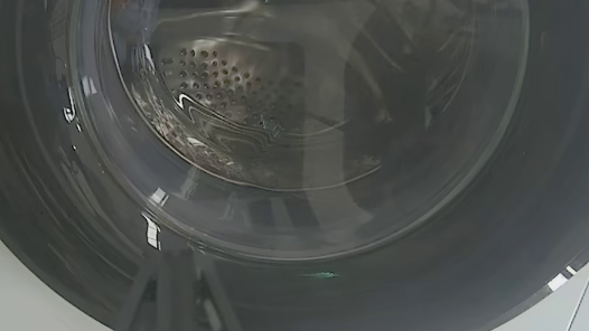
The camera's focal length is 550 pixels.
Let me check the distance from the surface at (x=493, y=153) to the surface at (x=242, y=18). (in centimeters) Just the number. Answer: 18.5
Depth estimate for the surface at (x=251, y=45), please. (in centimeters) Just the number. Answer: 38.1
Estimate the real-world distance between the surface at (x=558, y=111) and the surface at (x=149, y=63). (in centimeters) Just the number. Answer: 26.2
